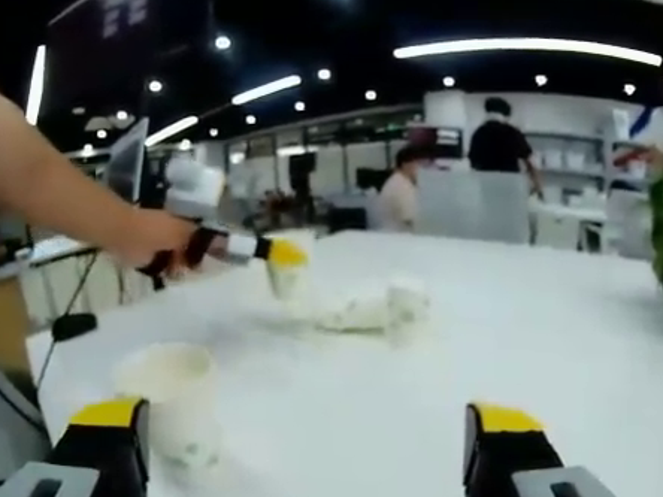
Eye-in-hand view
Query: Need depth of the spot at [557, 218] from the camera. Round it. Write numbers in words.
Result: two hundred twenty-two centimetres
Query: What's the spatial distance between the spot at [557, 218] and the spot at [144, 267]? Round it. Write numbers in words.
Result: two hundred ninety centimetres
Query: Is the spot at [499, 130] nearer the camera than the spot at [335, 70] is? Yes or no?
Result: yes
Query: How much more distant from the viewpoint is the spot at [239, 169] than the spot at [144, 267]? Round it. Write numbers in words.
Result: four hundred seventy-five centimetres
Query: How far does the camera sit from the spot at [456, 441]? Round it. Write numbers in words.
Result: twenty-two centimetres
